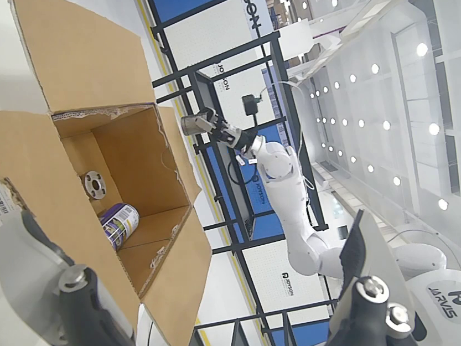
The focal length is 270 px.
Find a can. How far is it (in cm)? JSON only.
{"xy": [120, 220], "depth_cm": 47.9}
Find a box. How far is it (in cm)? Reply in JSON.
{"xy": [100, 62], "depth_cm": 34.6}
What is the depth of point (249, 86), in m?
3.013
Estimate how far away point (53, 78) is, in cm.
26.1
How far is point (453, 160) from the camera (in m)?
4.259
